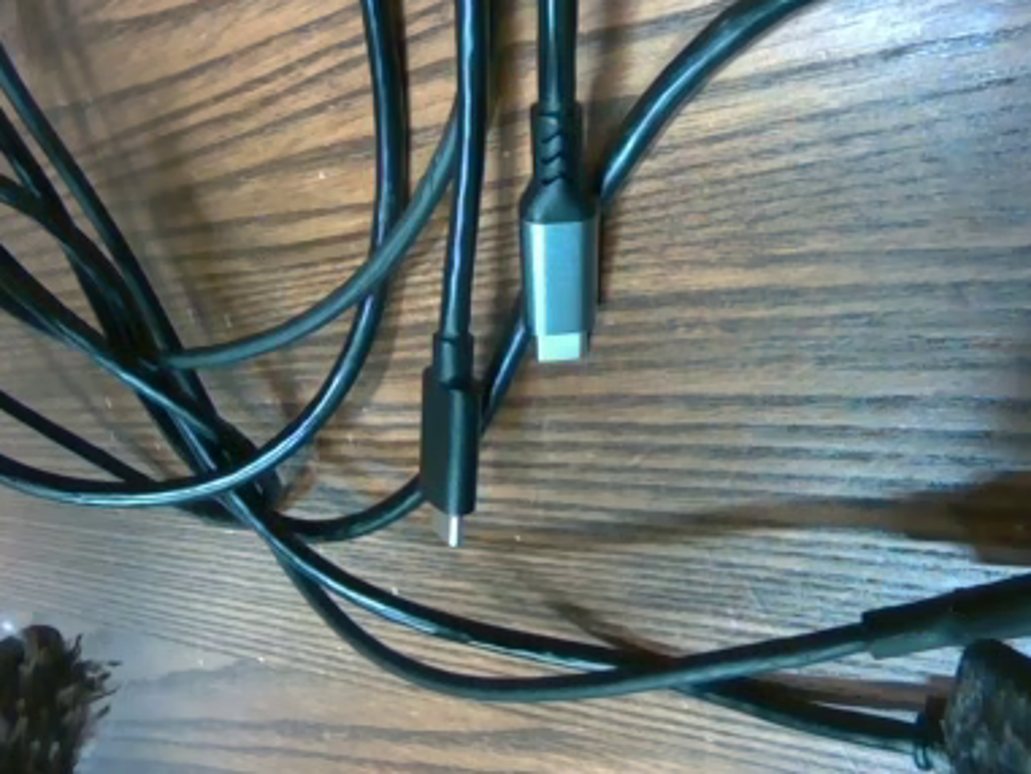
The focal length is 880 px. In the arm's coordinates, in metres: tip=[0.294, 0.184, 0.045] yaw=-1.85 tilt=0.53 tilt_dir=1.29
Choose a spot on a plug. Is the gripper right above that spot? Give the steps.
Plug: at (556, 209)
Spot straight below the gripper: (709, 454)
Error right in the image ≈ -0.020 m
Error up in the image ≈ 0.040 m
Image right, in the arm's axes = (cos(yaw), sin(yaw)) = (cos(-1.85), sin(-1.85)) = (-0.276, -0.961)
Image up, in the arm's axes = (-sin(yaw), cos(yaw)) = (0.961, -0.276)
Move = error right · image right + error up · image up = -0.020 · (-0.276, -0.961) + 0.040 · (0.961, -0.276) = (0.044, 0.008) m
Goal = tip + move = (0.294, 0.184) + (0.044, 0.008) = (0.338, 0.192) m
Distance to move = √(0.044² + 0.008²) = 0.045 m
Lined up (within 0.02 m)? 0.045 ≥ 0.02, so no
